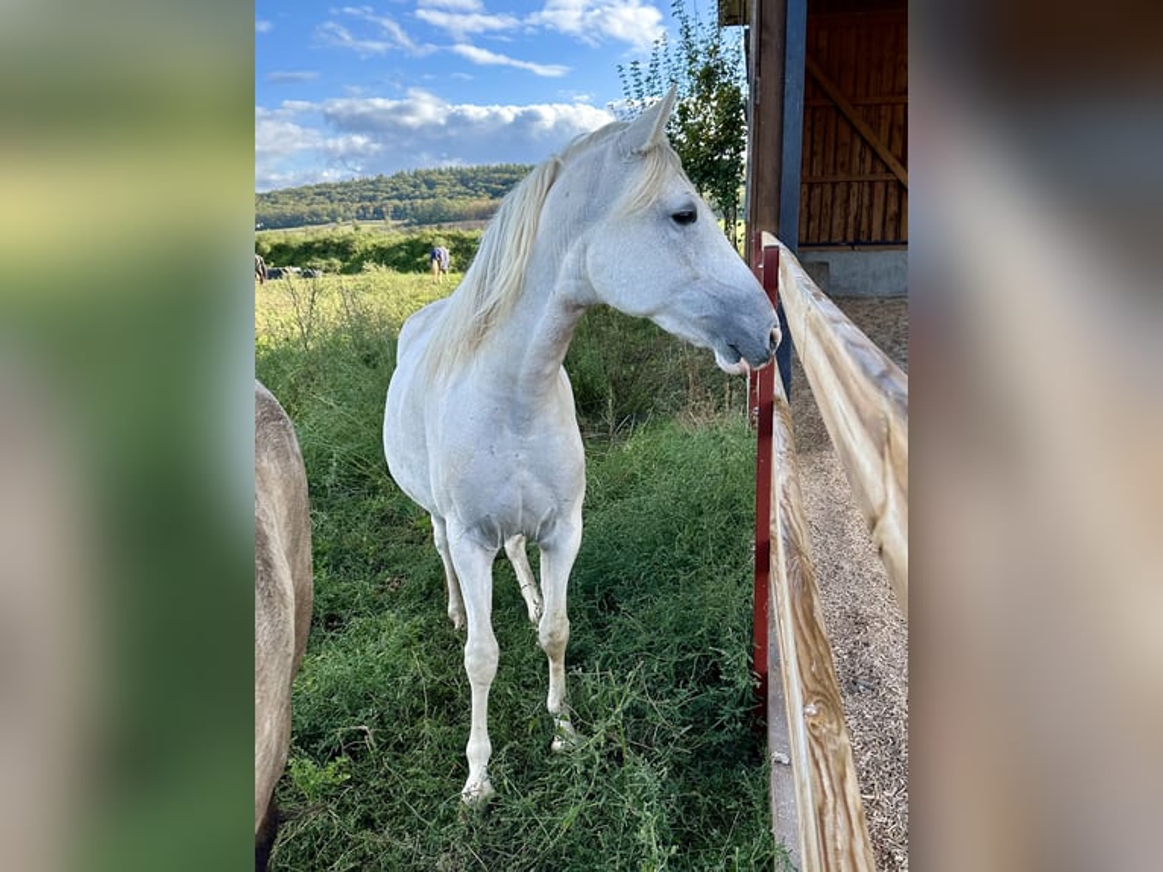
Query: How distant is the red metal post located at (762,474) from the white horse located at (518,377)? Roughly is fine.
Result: 0.9 m.
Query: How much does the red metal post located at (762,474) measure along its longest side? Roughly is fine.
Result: 1.5 m.
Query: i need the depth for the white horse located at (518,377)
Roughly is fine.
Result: 2.5 m.
